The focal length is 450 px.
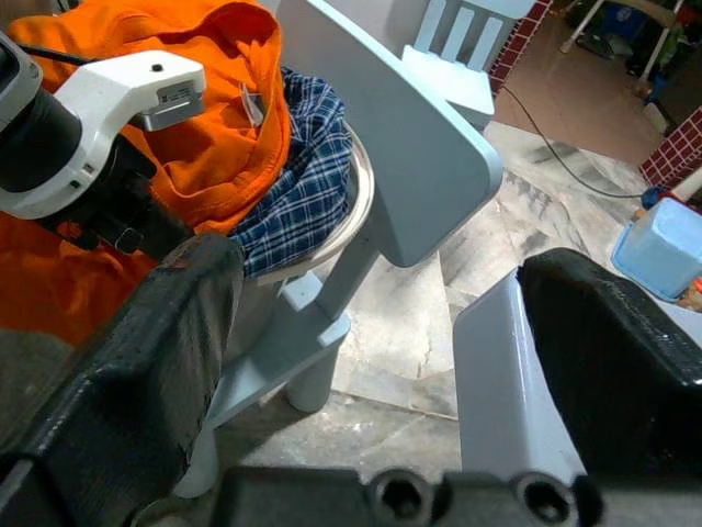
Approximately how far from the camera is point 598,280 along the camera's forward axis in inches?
3.10

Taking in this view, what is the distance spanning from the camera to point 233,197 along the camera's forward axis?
1.042ft

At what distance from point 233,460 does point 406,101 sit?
662 millimetres

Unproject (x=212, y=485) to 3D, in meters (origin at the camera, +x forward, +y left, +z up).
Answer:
(0.746, 0.230, -0.376)

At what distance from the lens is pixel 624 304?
72 mm

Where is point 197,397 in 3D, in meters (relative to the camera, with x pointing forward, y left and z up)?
(0.077, 0.026, -0.024)

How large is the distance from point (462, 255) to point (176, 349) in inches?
48.93

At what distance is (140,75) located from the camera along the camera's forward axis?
0.746 feet

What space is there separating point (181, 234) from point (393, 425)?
73.6cm

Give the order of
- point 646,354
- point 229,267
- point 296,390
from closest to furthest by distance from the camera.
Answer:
point 646,354 → point 229,267 → point 296,390

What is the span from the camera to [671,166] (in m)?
1.744

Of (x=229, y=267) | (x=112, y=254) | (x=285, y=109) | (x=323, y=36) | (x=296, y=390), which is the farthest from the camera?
(x=296, y=390)

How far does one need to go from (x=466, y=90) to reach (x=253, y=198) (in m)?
1.116

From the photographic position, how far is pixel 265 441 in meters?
0.814

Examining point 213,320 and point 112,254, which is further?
point 112,254

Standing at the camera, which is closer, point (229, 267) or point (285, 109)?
point (229, 267)

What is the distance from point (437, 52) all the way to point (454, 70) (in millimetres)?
93

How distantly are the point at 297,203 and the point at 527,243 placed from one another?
47.02 inches

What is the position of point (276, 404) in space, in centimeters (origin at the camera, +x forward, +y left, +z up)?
(86.1, 14.0, -27.7)

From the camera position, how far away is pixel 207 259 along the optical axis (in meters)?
0.080

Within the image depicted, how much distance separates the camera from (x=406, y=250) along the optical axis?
0.502 m

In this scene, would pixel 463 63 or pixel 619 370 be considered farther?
pixel 463 63

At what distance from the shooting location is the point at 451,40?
4.364ft
